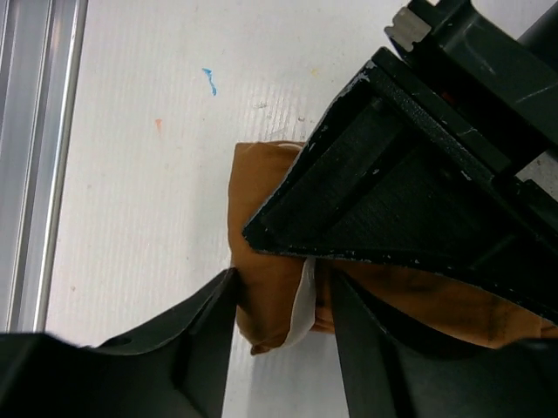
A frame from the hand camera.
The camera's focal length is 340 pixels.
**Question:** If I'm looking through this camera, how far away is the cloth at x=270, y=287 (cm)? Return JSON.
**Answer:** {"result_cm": 13.8}

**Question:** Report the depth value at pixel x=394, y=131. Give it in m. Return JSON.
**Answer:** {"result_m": 0.103}

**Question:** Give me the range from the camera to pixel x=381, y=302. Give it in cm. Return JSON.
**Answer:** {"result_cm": 10.5}

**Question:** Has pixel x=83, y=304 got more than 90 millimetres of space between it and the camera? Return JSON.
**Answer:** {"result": true}

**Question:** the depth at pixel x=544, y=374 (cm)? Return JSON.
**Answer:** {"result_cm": 3.2}

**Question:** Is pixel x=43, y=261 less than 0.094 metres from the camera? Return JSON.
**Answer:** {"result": false}

